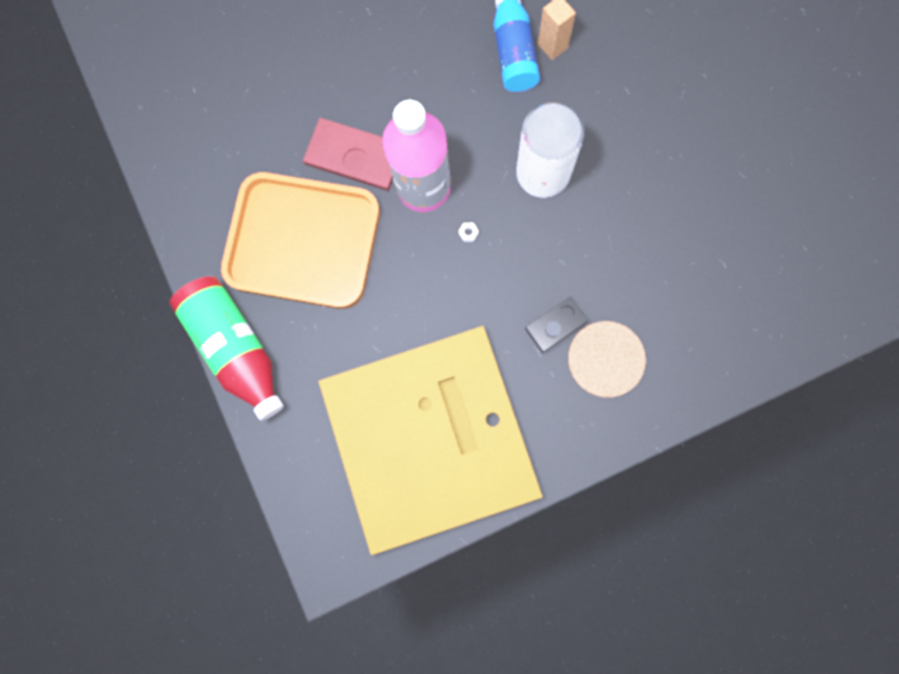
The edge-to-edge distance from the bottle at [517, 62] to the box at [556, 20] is 0.9 cm.
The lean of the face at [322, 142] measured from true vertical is 90 degrees.
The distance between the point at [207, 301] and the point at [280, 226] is 13.6 cm.
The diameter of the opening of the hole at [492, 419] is 1.7 cm.
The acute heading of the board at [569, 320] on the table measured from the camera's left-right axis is 34 degrees.
